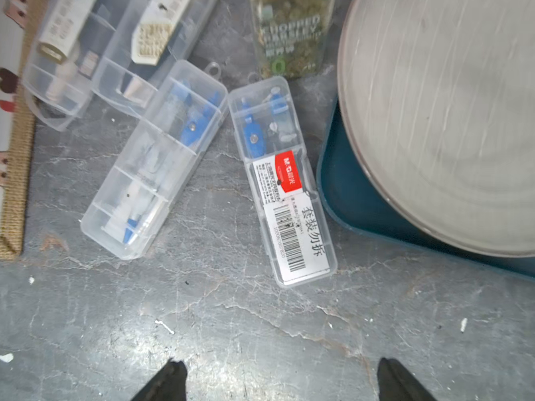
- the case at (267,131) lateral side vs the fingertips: left
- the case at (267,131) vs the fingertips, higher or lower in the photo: higher
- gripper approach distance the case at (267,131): 0.118 m
